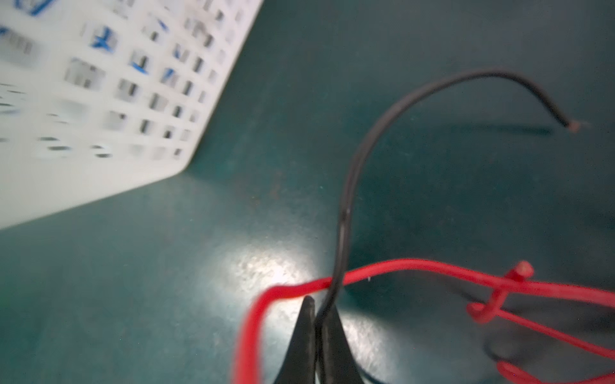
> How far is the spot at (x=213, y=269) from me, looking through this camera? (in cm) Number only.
13.5
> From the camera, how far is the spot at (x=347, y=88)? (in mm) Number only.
120
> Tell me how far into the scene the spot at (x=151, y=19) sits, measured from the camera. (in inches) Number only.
2.6
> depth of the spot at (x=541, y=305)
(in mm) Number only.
100
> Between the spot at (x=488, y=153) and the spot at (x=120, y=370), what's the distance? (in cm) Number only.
25.9
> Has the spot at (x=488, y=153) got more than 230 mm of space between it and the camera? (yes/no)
no
